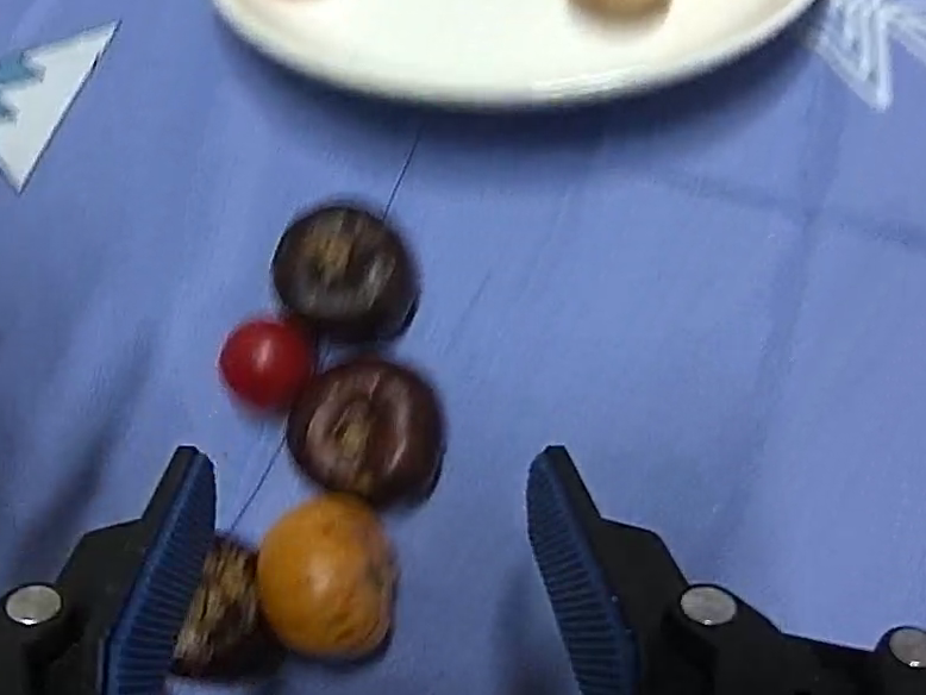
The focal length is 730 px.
the cherry tomato width (real) (m) ... 0.026
nearest pick (the orange-yellow fruit, the cherry tomato) ... orange-yellow fruit
